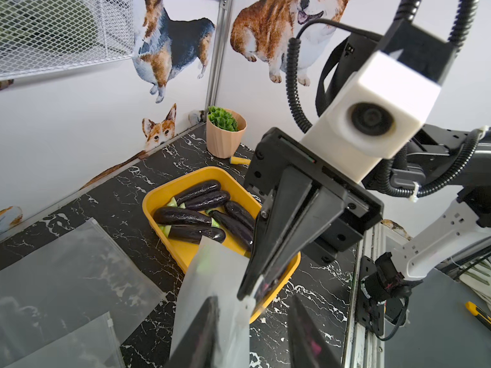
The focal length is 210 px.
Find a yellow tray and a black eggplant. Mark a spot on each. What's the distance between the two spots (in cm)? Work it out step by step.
Yellow tray: at (162, 195), depth ~ 52.7 cm
Black eggplant: at (213, 199), depth ~ 58.0 cm
Difference in the image plane ~ 11.6 cm
Depth difference = 58.0 - 52.7 = 5.3 cm
Straight-line distance = sqrt(difference in the image plane**2 + depth difference**2) = sqrt(11.6**2 + 5.3**2) = 12.8 cm
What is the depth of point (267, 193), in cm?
17.7
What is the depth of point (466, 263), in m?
0.677
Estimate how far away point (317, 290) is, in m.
0.544
